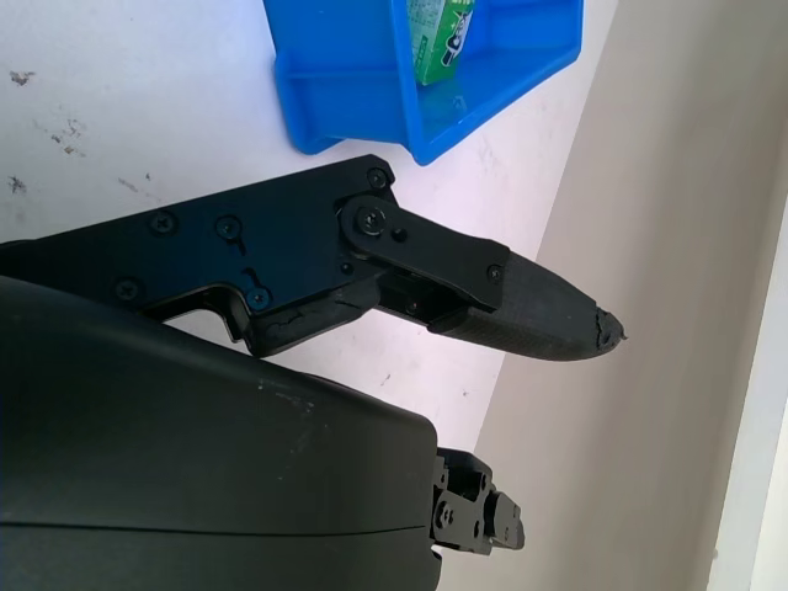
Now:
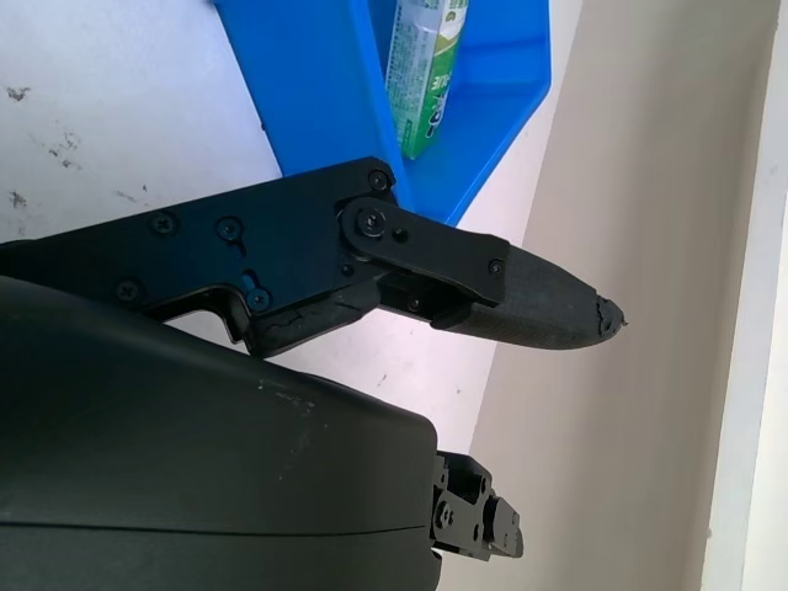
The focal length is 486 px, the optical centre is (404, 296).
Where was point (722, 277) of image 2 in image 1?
[745, 293]
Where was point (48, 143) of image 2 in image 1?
[51, 129]
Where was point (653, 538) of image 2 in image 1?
[655, 556]
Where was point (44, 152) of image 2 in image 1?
[47, 138]
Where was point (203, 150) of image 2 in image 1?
[211, 141]
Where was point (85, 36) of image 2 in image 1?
[93, 21]
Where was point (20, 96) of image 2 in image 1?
[23, 80]
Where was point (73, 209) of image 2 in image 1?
[74, 197]
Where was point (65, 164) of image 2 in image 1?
[68, 151]
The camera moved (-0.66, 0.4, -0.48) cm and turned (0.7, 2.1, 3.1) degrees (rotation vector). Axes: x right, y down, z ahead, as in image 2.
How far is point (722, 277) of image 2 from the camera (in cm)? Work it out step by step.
Same point in image 1: (745, 293)
Lens distortion: small
With the camera's turn undone = (745, 293) rotated by (-0.7, -2.1, -3.1) degrees = (719, 281)
Disparity in y = 281 - 277 = 4 px, too small to triangulate
Depth by eye: about 44.1 cm
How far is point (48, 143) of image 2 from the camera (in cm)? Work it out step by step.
Same point in image 1: (51, 129)
Lens distortion: small
With the camera's turn undone = (51, 129) rotated by (-0.7, -2.1, -3.1) degrees = (16, 151)
Disparity in x = 16 - 48 = -32 px
Pixels from centre = 16 - 404 = -388 px
Depth = (focal length * move right - pixels from centre * move ahead) / disparity = (486 * (-0.66) - (-388) * (-0.48)) / (-32) = (-320.76 - 186.24) / (-32) = -507 / (-32) = 15.8 cm
